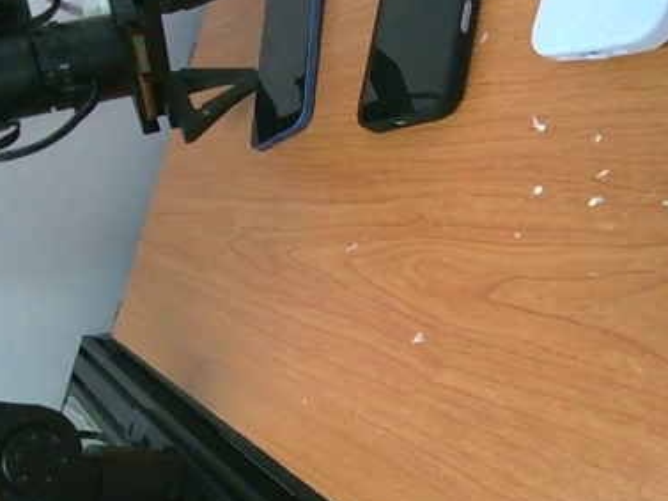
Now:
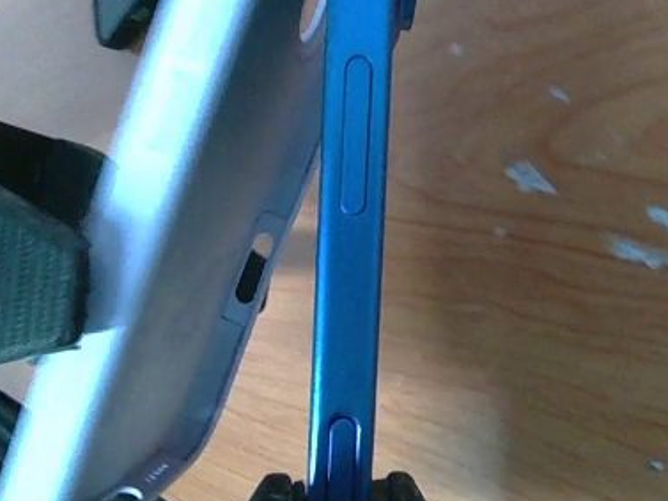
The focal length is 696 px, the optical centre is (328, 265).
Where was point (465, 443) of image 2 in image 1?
out of view
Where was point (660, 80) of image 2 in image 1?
out of view
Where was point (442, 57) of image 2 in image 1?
out of view
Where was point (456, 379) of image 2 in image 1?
out of view
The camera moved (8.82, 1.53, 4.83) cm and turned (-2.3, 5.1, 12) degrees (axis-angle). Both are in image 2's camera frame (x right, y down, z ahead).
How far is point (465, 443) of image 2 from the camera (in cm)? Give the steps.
Match in image 1: out of view, so can't triangulate
Depth by eye: about 16.9 cm
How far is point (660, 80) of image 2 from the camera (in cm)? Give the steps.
Match in image 1: out of view, so can't triangulate
Depth by eye: about 13.6 cm
